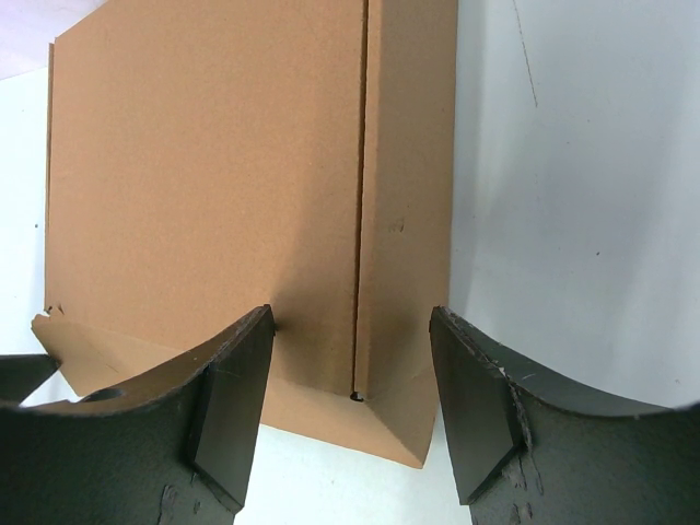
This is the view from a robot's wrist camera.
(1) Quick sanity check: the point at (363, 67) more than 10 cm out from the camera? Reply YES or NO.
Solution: YES
